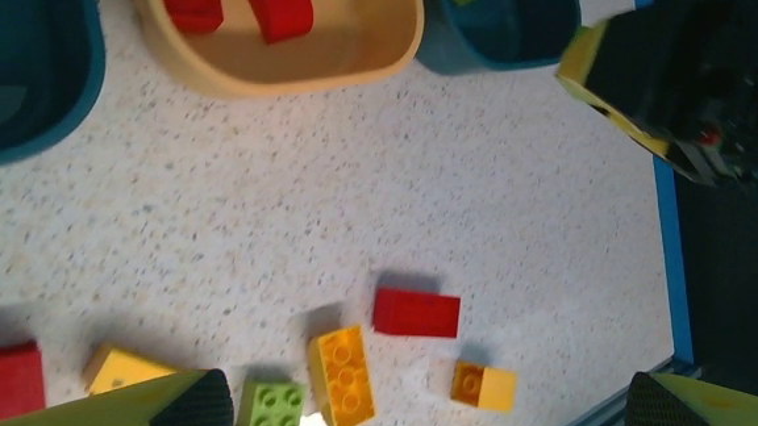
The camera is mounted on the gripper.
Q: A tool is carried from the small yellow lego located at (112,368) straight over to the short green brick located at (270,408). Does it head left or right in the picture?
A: right
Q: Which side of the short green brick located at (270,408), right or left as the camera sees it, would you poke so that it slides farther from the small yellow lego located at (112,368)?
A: left
